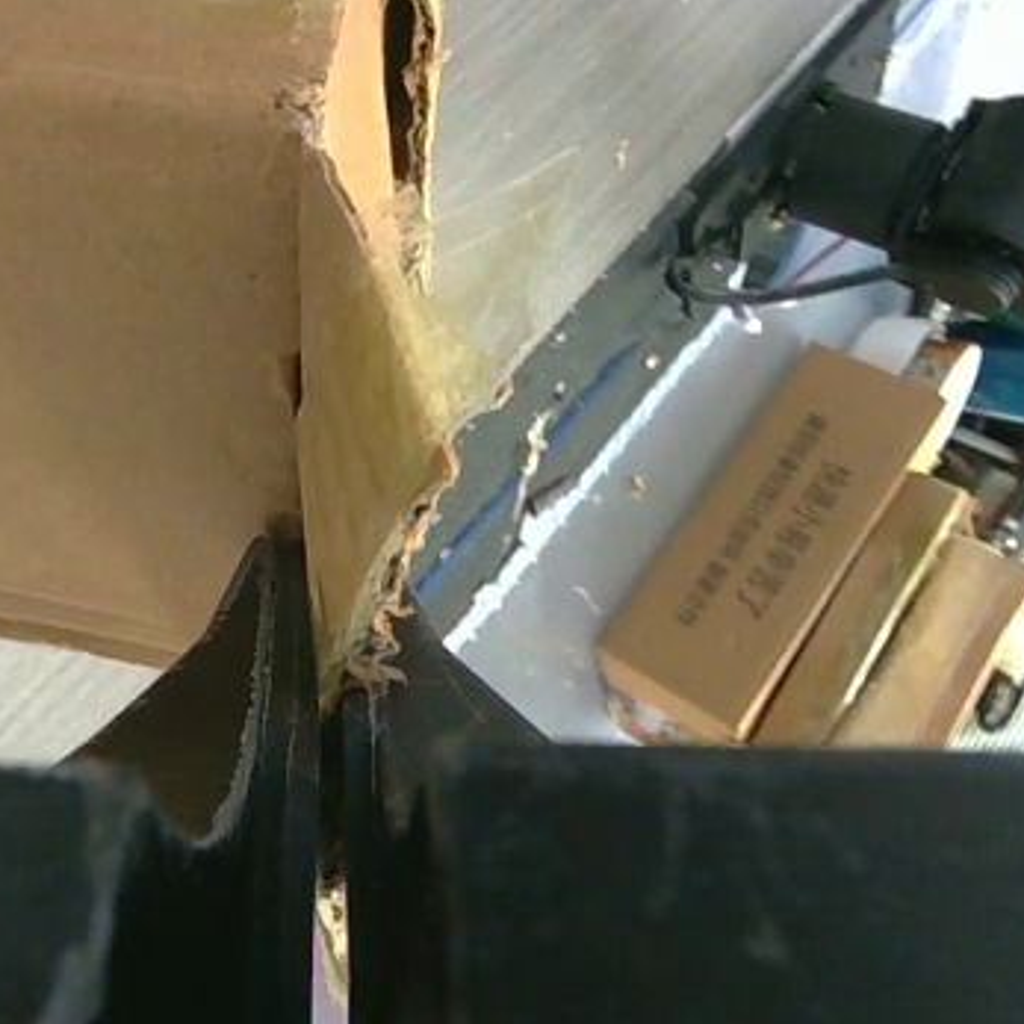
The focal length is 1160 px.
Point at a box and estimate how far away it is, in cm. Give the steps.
Pixel: (697, 650)
Edge pixels: (652, 723), (874, 371)
Size in the image = sqrt((874 - 652)**2 + (723 - 371)**2) = 416 px
Real size ~ 26.0 cm
Distance from the camera = focal length * real size / size in the image = 1160 * 26.0 / 416 = 72.5 cm
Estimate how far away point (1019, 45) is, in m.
0.772
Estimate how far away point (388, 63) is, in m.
0.131
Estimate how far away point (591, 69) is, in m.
0.393
